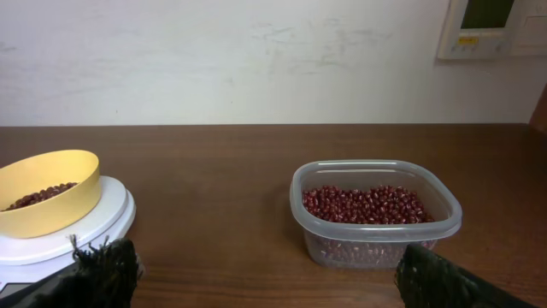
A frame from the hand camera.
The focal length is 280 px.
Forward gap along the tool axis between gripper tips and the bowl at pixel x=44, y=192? 21.6 centimetres
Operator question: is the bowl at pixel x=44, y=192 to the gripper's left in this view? yes
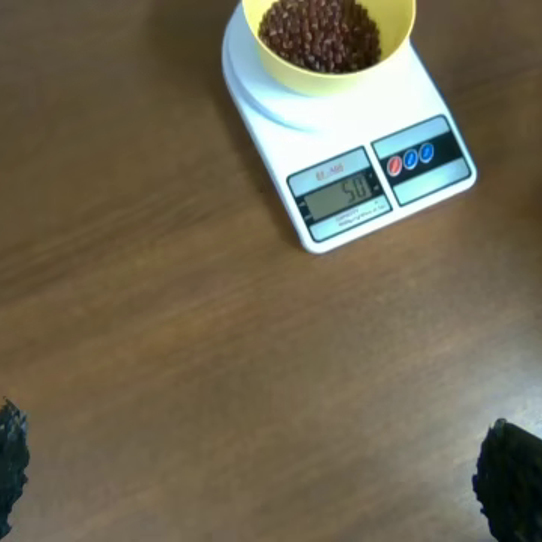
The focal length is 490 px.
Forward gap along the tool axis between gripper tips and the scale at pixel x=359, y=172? 29.9 centimetres
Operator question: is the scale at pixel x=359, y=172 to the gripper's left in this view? no
